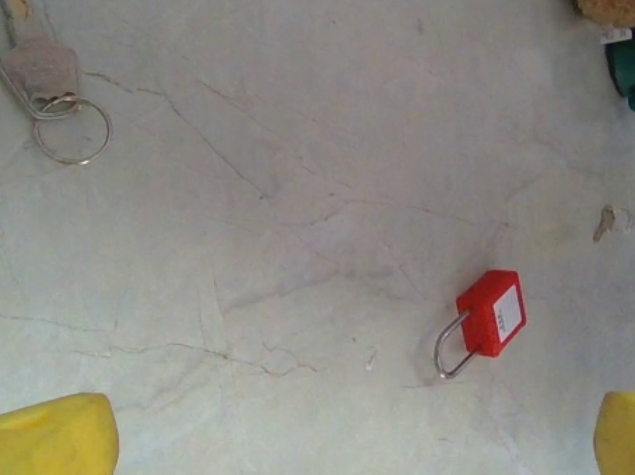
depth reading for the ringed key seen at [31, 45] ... 169 mm.
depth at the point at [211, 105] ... 214 mm.
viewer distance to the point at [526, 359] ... 399 mm.
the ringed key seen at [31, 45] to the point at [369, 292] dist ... 180 mm.
